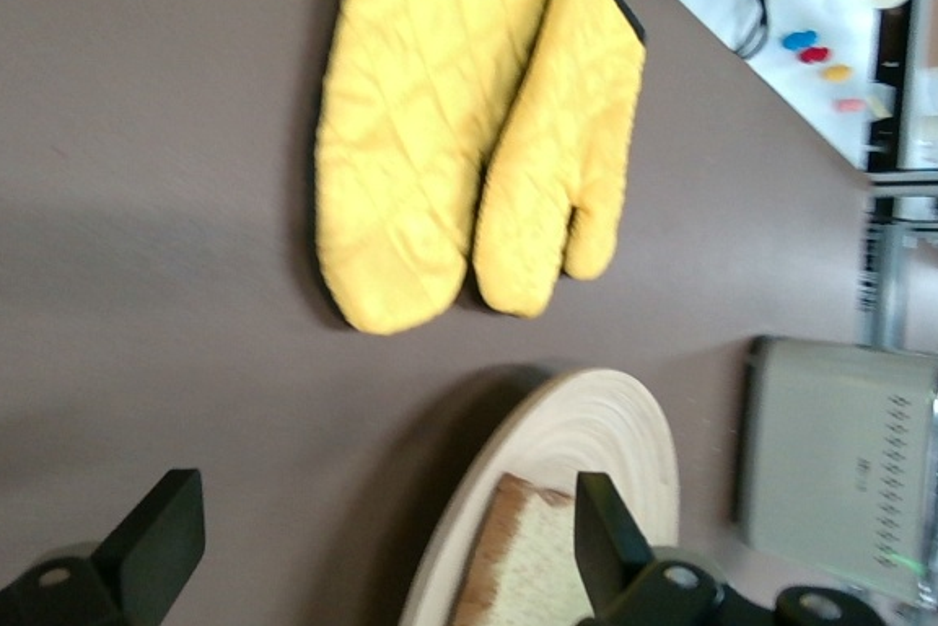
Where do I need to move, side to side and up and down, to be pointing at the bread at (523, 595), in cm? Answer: 6.0 cm right, then 12.3 cm down
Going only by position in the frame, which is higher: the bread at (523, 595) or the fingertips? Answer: the fingertips
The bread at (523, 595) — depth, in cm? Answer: about 33.0 cm
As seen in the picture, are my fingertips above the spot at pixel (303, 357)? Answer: no
